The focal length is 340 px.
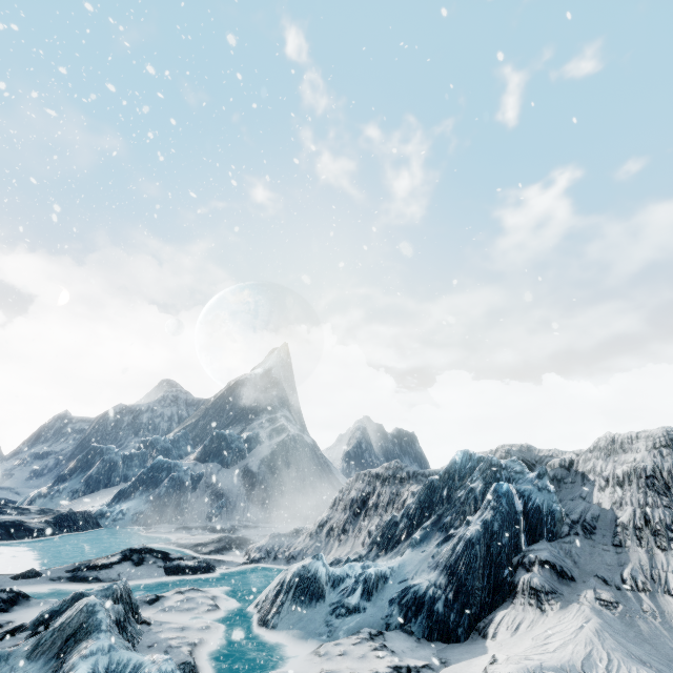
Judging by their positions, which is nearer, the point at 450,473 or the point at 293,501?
the point at 450,473

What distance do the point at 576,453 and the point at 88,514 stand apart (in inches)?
1290

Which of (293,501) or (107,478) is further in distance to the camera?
(107,478)

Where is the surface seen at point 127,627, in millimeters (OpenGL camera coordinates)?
(-4008, -5583, -6461)

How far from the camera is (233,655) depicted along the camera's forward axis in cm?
775

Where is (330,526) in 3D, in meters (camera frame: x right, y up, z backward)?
(-0.31, -10.18, -18.05)

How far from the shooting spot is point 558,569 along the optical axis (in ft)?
28.3

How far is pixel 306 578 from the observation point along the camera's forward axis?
9391 mm

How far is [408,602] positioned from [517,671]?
3567 mm

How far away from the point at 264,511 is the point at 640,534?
3332 centimetres

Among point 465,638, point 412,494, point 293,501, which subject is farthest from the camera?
point 293,501

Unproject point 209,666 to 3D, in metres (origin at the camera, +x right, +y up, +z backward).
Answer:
(-2.59, -6.73, -6.87)

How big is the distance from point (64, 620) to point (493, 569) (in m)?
9.81

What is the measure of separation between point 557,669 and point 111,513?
34.0 m

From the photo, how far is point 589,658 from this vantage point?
237 inches

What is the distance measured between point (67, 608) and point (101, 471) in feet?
138

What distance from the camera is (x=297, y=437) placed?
4534cm

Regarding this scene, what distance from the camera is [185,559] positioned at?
1480cm

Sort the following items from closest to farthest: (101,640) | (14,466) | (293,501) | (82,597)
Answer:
(101,640) → (82,597) → (293,501) → (14,466)

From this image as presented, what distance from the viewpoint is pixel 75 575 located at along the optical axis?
38.8 feet

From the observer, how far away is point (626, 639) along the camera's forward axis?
6594mm

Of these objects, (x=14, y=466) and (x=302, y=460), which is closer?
(x=302, y=460)

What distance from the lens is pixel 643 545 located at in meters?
8.63
